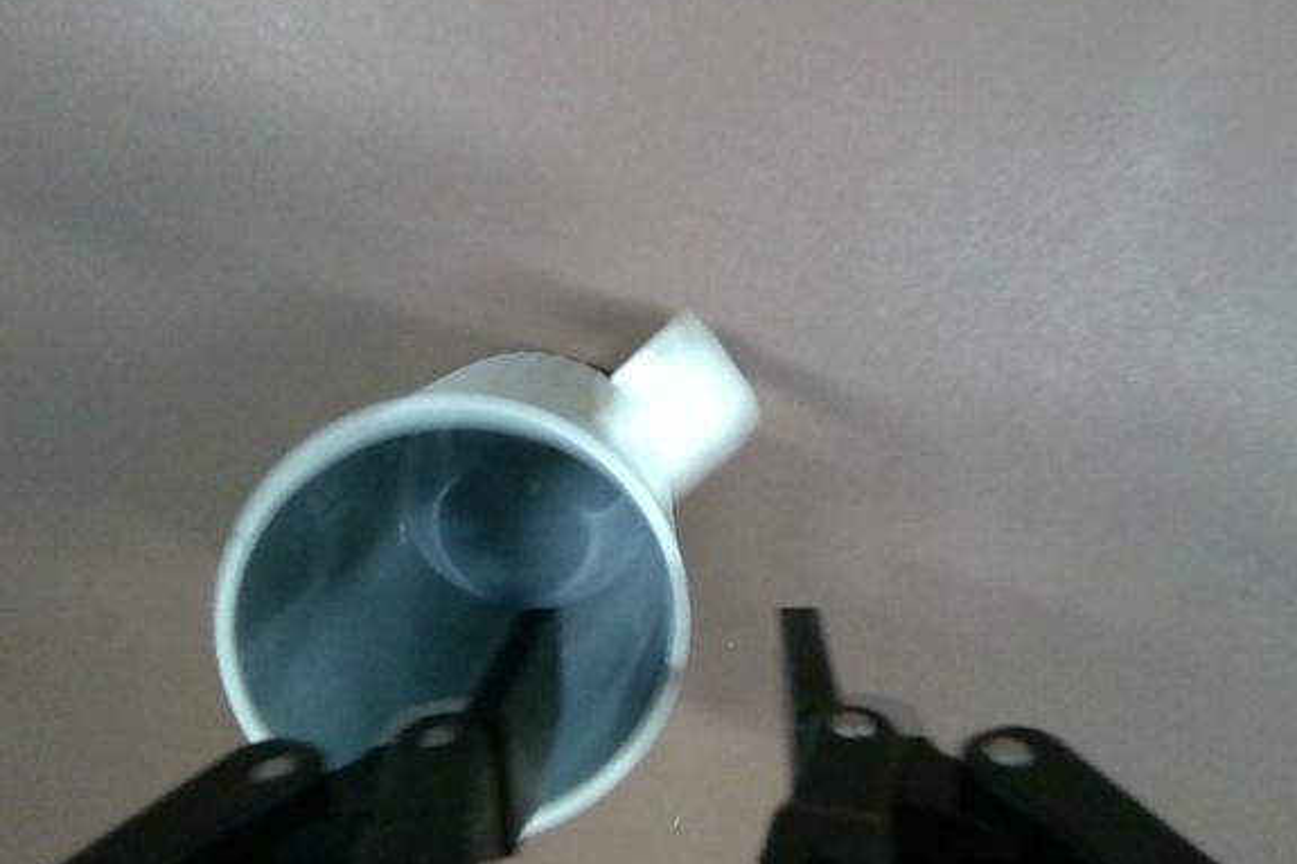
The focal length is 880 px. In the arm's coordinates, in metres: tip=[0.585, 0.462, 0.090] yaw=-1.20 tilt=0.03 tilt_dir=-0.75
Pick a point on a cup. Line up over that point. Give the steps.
Cup: pixel (463, 504)
Going straight down, the gripper lands at: (670, 650)
Offset right in the picture: about -0.055 m
Offset up in the picture: about 0.010 m
Picture right, in the arm's axes = (cos(yaw), sin(yaw)) = (cos(-1.20), sin(-1.20)) = (0.362, -0.932)
Picture up, in the arm's axes = (-sin(yaw), cos(yaw)) = (0.932, 0.362)
Move = offset right * picture right + offset up * picture up = -0.055 * (0.362, -0.932) + 0.010 * (0.932, 0.362) = (-0.011, 0.055) m
New position = tip + move = (0.585, 0.462) + (-0.011, 0.055) = (0.574, 0.517) m
Distance to move = sqrt((-0.011)^2 + 0.055^2) = 0.056 m
Lined up before the move (within 0.02 m)? 0.056 >= 0.02, so no
